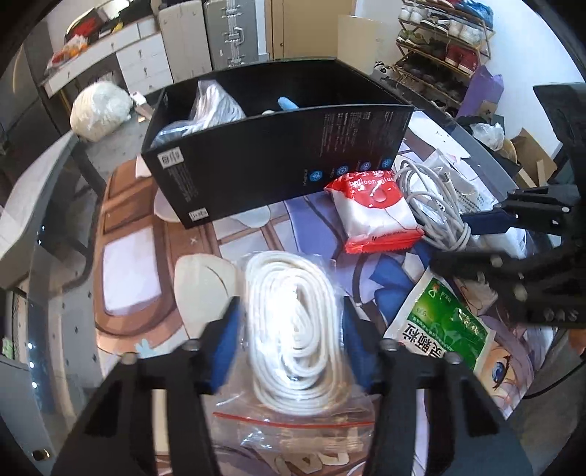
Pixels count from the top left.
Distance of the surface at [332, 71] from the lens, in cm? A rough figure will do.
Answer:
18
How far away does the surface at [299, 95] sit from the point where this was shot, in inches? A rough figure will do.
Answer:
8
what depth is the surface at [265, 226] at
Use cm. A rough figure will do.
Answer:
16
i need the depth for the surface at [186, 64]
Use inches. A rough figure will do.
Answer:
42
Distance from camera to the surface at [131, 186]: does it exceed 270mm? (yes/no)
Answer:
No
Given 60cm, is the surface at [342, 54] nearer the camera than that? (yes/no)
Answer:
Yes
